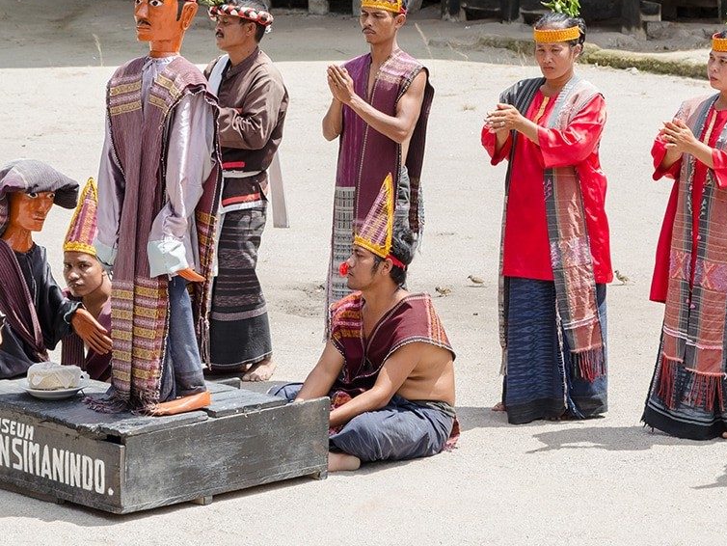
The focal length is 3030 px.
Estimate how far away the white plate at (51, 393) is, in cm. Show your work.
Edges: (26, 394), (83, 391)
True size ≈ 19.0 cm
Size in pixels = √((83 - 26)² + (394 - 391)²) = 57 px
Depth = focal length · true size / size in pixels = 3030 · 19.0 / 57 = 1010.0 cm
